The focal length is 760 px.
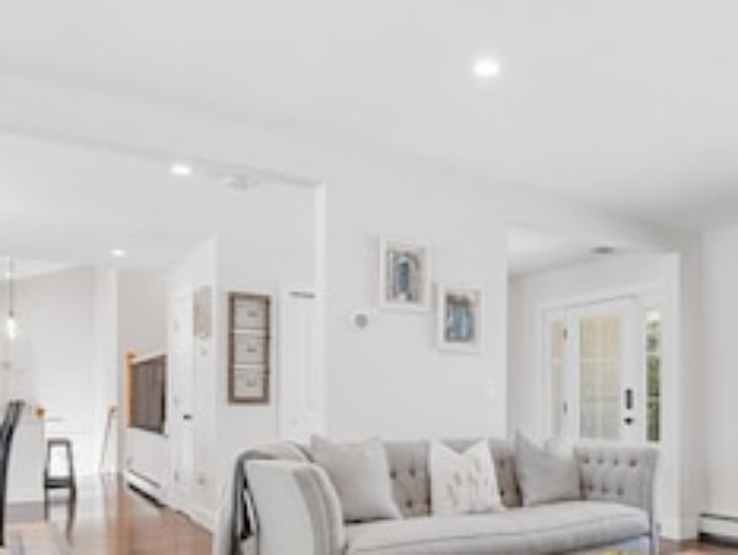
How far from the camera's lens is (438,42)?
319 cm

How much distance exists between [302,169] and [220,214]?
1.70m

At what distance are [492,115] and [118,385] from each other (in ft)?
21.4

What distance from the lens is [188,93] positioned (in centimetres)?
383

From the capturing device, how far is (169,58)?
3.48m

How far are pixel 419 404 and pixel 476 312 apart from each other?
2.36ft

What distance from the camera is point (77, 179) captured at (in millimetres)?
5169

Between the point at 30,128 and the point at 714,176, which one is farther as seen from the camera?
the point at 714,176

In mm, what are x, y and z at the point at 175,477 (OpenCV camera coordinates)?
(-1720, 1890, 7027)

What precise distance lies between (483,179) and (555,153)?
63 centimetres

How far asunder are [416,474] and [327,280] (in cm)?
121

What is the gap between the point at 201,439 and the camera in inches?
250

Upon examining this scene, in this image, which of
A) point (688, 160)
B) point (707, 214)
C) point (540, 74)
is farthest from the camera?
point (707, 214)

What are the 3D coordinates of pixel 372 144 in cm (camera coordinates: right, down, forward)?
(6, -69, 440)

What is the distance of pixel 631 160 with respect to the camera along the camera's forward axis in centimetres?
440

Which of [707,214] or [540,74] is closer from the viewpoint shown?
[540,74]

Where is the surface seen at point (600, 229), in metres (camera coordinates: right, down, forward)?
(1.70, -0.31, 5.39)

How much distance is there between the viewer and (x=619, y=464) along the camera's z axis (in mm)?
3949

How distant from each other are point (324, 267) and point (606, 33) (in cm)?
199

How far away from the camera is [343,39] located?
3.21 meters

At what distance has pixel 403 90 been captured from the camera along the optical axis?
3645 mm

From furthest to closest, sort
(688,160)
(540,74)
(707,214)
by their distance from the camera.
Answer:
(707,214) → (688,160) → (540,74)
